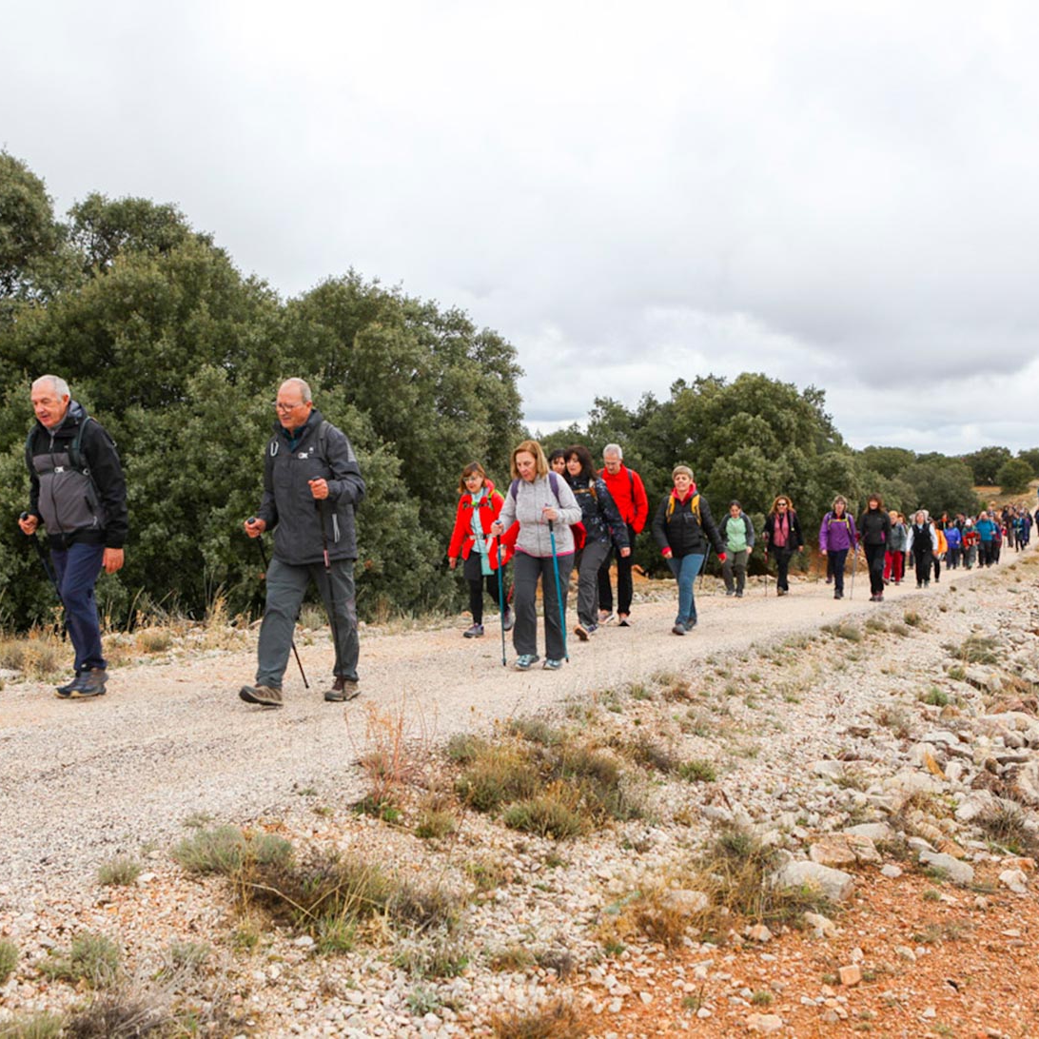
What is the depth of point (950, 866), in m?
5.699
